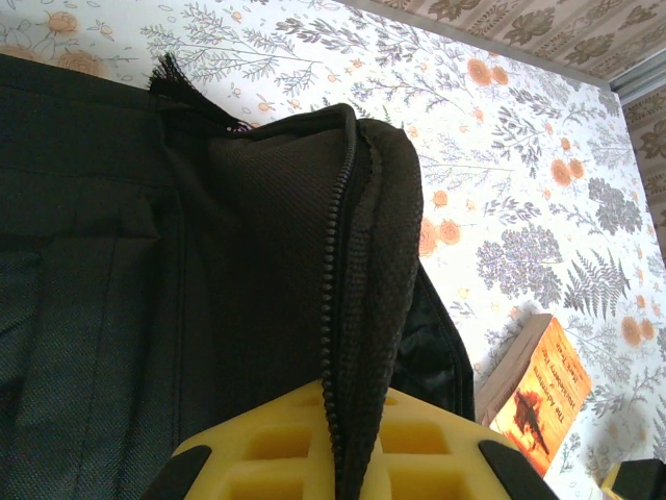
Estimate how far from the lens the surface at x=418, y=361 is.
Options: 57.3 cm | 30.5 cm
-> 30.5 cm
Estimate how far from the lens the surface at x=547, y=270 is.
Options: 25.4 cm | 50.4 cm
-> 50.4 cm
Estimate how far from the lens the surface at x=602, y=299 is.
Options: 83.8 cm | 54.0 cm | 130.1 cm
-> 54.0 cm
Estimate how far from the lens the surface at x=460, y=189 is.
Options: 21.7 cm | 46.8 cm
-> 46.8 cm
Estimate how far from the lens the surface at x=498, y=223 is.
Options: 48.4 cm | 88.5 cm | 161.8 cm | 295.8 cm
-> 48.4 cm
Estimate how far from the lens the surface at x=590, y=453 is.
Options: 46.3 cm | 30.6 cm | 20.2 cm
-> 46.3 cm
